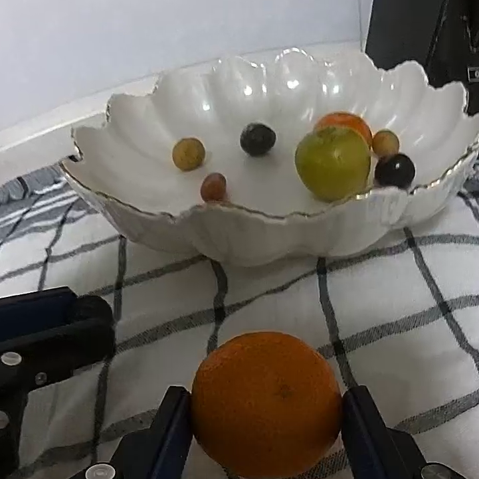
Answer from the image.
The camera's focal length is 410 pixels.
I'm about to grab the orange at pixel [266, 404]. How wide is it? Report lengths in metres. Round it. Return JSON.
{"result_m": 0.04}
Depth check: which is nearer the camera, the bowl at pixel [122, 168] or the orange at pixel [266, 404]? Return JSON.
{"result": "orange"}
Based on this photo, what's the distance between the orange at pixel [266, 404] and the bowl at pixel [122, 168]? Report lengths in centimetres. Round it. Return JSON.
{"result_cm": 24}
